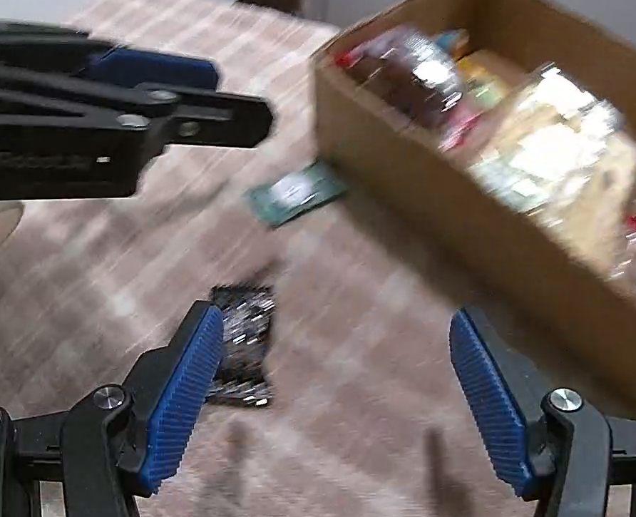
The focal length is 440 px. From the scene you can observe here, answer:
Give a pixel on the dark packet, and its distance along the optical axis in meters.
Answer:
(244, 340), 0.178 meters

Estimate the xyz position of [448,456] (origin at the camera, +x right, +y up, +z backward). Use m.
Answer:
(0.051, -0.080, -0.158)

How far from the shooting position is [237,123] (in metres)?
0.146

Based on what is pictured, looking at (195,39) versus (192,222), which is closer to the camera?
(192,222)

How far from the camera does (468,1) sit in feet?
0.804

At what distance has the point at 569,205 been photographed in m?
0.170

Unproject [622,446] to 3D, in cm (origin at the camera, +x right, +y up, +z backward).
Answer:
(5.7, -3.9, -6.5)

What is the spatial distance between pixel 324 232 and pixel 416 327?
0.209 feet

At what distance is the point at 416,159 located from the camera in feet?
0.543

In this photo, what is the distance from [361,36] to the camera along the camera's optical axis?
200 millimetres

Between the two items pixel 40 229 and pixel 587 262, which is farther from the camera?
pixel 40 229

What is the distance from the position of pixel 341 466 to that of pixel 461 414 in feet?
0.171

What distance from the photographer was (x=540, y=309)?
16.8 cm

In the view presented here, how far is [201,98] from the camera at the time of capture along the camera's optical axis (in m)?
0.133

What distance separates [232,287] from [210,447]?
7.0cm

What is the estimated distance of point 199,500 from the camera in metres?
0.149

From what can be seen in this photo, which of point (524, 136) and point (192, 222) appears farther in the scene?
point (192, 222)

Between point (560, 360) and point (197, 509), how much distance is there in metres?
0.164
